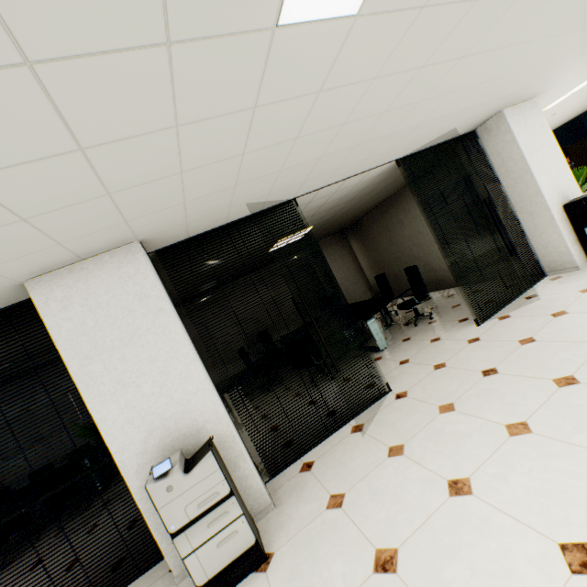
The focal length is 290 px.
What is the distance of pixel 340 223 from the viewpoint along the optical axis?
8711 millimetres

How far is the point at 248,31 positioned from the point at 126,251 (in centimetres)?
224

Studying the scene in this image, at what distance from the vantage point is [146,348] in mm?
2803

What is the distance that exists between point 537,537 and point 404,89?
3.32 m

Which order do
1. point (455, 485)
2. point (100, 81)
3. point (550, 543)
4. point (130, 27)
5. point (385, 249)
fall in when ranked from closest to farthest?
1. point (130, 27)
2. point (100, 81)
3. point (550, 543)
4. point (455, 485)
5. point (385, 249)

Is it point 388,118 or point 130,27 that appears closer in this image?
point 130,27

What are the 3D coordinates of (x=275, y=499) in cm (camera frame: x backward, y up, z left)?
(-307, -215, 19)

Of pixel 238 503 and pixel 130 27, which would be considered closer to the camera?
pixel 130 27

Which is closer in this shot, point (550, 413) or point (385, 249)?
point (550, 413)

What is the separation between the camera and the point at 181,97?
1.49 m

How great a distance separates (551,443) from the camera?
2174mm

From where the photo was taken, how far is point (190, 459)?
8.56ft

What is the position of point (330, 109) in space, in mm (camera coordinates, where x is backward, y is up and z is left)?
(-2295, 1438, -290)

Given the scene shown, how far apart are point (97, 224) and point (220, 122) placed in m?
1.26

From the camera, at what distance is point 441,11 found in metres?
1.82

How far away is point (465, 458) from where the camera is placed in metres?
2.42

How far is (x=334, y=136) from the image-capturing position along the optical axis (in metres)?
2.79

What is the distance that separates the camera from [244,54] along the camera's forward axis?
143cm

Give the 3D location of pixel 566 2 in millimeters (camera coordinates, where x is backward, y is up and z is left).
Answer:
(-2465, 2446, -2292)

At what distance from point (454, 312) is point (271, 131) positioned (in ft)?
17.5

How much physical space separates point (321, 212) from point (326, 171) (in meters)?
2.21

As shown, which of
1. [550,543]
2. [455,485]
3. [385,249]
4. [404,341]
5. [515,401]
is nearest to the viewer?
[550,543]

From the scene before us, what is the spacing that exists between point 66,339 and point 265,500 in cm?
243
